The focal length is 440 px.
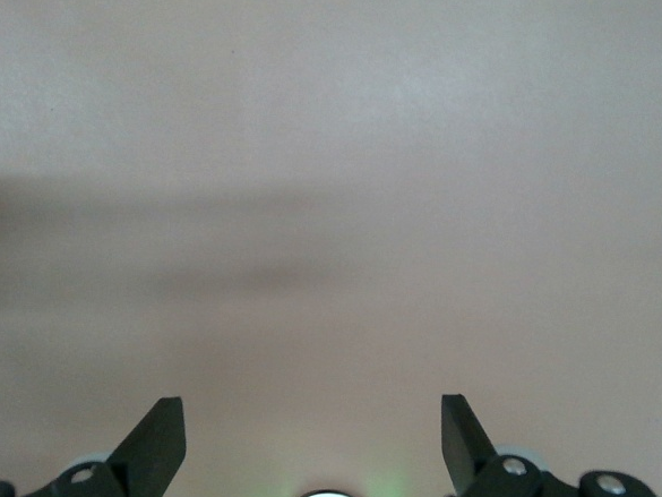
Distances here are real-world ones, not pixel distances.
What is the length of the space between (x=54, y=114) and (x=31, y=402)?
445 mm

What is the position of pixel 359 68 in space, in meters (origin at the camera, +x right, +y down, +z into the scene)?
(0.037, -0.232, 0.558)

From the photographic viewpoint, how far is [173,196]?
1.998 feet

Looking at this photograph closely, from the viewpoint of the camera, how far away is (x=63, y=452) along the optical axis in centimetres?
71.5

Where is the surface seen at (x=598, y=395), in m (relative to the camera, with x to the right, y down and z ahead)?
(0.416, 0.229, 0.669)

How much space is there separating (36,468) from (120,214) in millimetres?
457

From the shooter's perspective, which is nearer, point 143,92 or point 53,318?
point 143,92

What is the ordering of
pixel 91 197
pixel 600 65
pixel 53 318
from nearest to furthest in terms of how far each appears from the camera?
pixel 600 65, pixel 91 197, pixel 53 318

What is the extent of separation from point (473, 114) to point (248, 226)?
34.0 centimetres

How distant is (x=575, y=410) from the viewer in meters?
0.677

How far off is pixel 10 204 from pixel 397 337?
1.909 ft

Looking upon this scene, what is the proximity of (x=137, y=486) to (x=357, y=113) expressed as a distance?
20.53 inches

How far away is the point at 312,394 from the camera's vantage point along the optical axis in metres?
0.682

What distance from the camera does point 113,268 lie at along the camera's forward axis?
638 millimetres

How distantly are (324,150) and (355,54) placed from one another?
0.127 meters

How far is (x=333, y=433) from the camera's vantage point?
0.699 m

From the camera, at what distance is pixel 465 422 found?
125 millimetres

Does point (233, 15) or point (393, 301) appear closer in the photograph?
point (233, 15)

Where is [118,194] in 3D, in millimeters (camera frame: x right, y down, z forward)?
(-294, -75, 610)

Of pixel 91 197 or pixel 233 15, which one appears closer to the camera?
pixel 233 15

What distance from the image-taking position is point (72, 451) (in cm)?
71.4

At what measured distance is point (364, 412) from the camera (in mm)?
688

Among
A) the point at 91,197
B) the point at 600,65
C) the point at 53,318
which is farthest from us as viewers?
the point at 53,318
